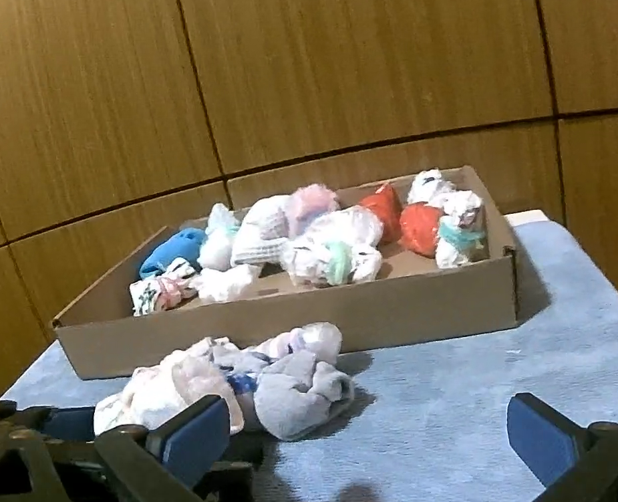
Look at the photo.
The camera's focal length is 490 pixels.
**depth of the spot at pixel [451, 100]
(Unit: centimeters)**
The camera is 42.8 cm from the spot at pixel [451, 100].

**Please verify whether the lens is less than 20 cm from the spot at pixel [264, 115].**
No.

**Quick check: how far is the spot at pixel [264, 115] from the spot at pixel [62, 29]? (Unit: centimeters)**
25.9 cm

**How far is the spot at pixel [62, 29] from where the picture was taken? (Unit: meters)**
Estimated at 0.455 m.

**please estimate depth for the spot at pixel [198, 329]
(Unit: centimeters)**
Somewhere near 29.2 cm.

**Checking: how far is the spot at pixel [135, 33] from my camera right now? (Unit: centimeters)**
About 44.8 cm.

